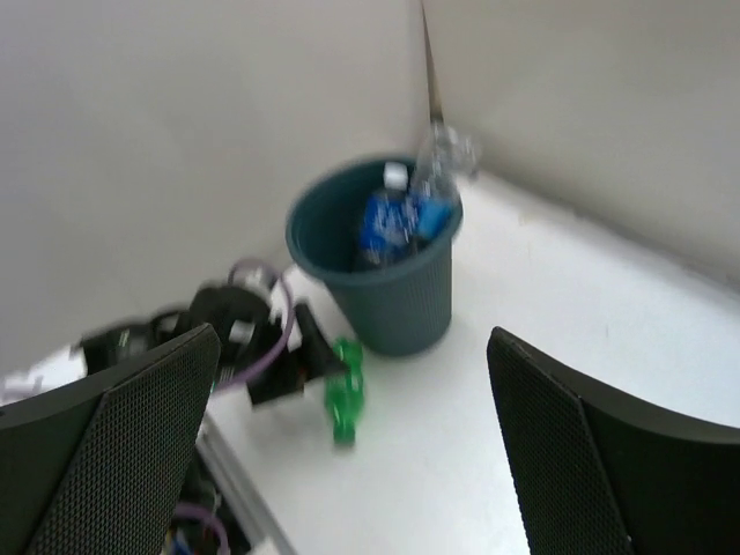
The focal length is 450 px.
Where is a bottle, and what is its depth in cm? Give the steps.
Pixel: (342, 390)
Edge pixels: (344, 338), (344, 444)
Span in pixels = 444 - 338 = 106 px
True span ≈ 16.1 cm
Depth = focal length · true span / span in pixels = 450 · 16.1 / 106 = 68.3 cm
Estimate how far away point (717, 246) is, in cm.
66.0
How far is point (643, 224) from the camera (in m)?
0.737
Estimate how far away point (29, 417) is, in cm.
7.4
